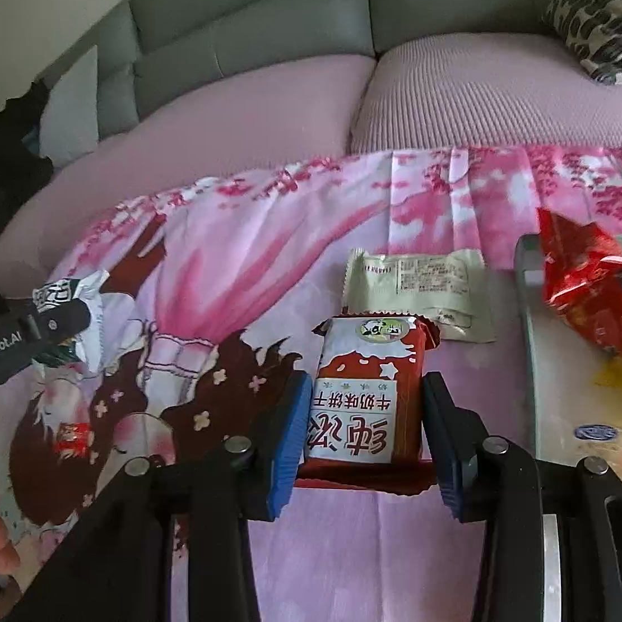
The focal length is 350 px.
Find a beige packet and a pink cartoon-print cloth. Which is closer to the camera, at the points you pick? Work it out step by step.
Beige packet: at (417, 279), depth ≈ 19.7 cm
Pink cartoon-print cloth: at (255, 252), depth ≈ 26.3 cm
Comparison: 19.7 < 26.3
Answer: beige packet
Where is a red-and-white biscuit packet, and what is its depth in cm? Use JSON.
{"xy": [367, 391], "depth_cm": 11.8}
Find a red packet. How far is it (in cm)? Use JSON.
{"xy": [580, 279], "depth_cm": 13.8}
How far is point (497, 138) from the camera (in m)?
0.313
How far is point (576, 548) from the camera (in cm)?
4.7
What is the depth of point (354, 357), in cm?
12.8
